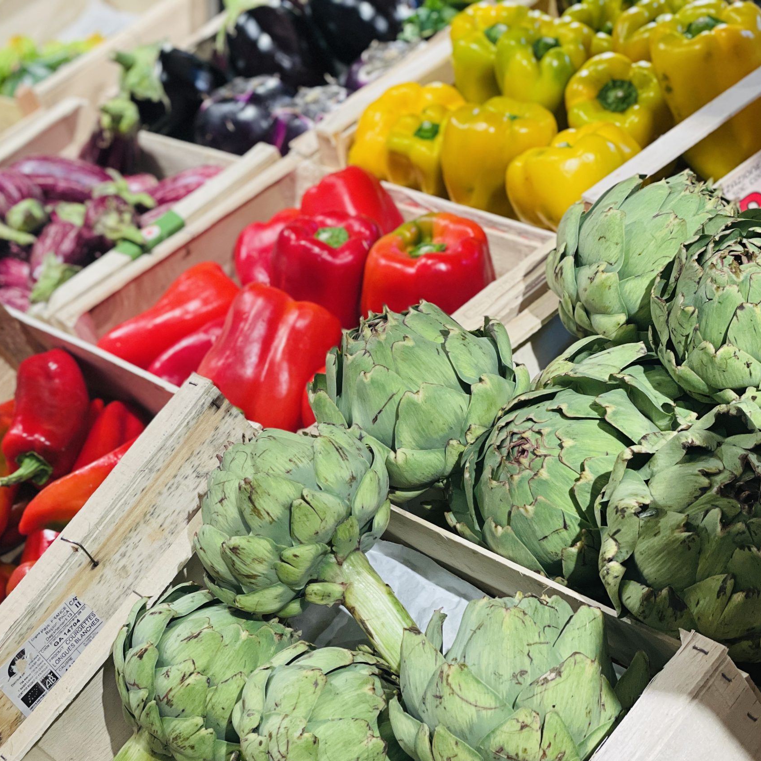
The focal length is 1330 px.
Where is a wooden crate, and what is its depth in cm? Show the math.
Position in the image: (224, 233)
Endpoints: (56, 295), (550, 233)
Size in the image = sqrt((550 - 56)^2 + (295 - 233)^2) = 498 px
Real size ≈ 41.8 cm
Distance = focal length * real size / size in the image = 1330 * 41.8 / 498 = 111.6 cm
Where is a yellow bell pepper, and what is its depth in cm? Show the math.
Position in the image: (565, 170)
Endpoints: (512, 205), (624, 131)
Size in the image = sqrt((624 - 512)^2 + (205 - 131)^2) = 134 px
Real size ≈ 9.9 cm
Distance = focal length * real size / size in the image = 1330 * 9.9 / 134 = 98.3 cm
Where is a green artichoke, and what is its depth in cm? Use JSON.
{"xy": [176, 698], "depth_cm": 71.3}
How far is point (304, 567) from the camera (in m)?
0.722
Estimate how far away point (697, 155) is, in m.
0.931
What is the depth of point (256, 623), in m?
0.742
